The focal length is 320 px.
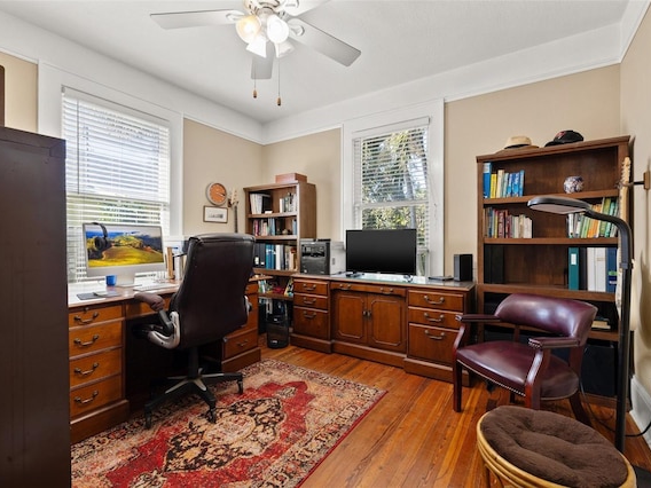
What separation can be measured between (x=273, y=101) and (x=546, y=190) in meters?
3.01

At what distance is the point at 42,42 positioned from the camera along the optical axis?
2573 mm

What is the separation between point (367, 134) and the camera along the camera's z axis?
368cm

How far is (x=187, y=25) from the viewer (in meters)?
2.00

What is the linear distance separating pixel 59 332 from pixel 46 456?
0.33 metres

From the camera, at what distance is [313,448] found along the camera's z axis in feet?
5.90

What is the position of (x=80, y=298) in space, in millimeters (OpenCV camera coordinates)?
(-1545, 344, 2098)

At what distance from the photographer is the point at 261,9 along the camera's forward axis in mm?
1952

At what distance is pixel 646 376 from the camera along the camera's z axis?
1874 mm

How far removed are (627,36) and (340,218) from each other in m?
2.82

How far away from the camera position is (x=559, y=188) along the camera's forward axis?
2627mm

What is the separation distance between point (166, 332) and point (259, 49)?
1898mm

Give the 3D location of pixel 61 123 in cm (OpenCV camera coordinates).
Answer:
(-213, -98, 268)

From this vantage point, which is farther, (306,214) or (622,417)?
(306,214)

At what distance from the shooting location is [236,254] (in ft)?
7.17

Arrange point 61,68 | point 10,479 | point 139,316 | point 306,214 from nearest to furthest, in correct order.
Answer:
point 10,479 → point 139,316 → point 61,68 → point 306,214

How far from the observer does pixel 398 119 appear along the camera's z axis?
3458 mm

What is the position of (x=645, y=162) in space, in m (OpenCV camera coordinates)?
(1.97, -0.50, 1.93)

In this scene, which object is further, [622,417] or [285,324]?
[285,324]

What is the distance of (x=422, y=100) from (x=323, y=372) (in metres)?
2.84

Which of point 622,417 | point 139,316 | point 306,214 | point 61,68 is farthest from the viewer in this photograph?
point 306,214

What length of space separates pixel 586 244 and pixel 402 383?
1.76m

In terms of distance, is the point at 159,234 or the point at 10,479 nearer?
the point at 10,479
